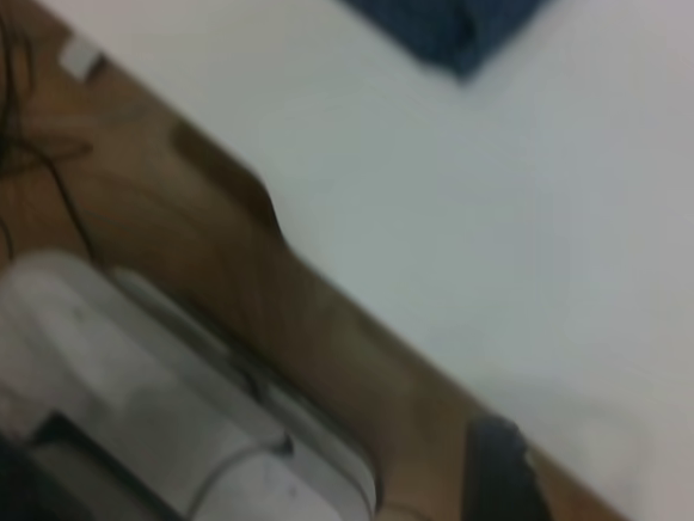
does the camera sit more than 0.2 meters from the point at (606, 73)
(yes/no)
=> yes
